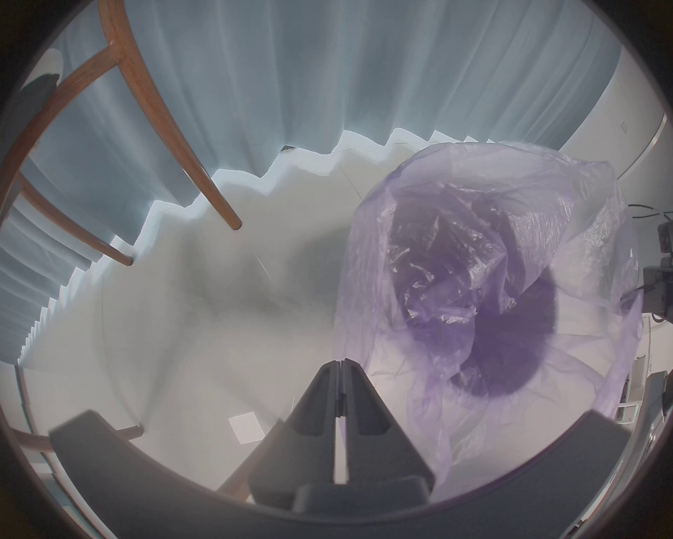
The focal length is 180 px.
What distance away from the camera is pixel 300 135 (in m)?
0.396

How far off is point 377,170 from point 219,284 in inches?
19.96

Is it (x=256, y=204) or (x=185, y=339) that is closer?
(x=185, y=339)

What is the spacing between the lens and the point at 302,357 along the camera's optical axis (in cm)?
30.2

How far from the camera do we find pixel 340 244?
1.269ft

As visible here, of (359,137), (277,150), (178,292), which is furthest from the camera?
(359,137)

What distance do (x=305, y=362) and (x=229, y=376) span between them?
0.497ft

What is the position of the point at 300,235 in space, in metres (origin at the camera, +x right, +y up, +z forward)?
(-0.077, 0.075, 0.388)

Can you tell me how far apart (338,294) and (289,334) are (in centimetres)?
12.0

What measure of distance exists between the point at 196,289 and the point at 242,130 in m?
0.346

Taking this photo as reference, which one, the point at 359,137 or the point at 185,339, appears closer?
the point at 185,339

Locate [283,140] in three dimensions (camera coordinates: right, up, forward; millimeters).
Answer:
(-141, 346, 409)

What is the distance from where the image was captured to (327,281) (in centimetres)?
35.7

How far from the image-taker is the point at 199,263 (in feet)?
1.153

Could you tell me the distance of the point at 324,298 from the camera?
34.5 centimetres

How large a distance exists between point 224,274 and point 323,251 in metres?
0.217

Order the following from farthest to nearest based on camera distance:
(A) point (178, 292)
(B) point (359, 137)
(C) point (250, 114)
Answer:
(B) point (359, 137) → (A) point (178, 292) → (C) point (250, 114)

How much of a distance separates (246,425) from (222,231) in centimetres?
41.5

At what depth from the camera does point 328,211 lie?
41.6cm

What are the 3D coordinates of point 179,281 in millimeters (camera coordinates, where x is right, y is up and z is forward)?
(-357, -26, 333)

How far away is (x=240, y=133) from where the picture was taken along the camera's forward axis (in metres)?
0.292

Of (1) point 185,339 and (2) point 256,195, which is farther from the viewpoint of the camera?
(2) point 256,195

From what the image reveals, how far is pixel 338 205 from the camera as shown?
423 mm
